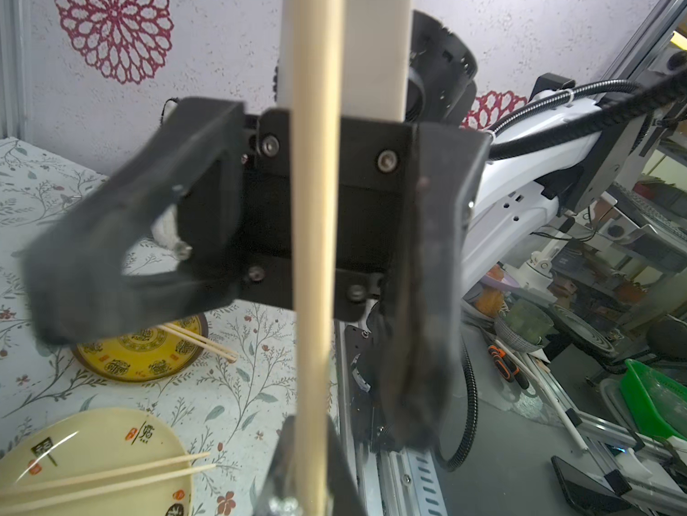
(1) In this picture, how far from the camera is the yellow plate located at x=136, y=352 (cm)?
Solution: 34.1 cm.
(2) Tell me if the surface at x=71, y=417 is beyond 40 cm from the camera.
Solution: No.
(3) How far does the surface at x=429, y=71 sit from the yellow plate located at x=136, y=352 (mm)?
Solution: 393 mm.
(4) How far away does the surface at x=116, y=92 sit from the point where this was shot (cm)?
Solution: 55.4 cm.
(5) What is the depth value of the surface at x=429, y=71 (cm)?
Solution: 17.1 cm.
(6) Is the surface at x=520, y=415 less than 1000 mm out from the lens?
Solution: Yes.
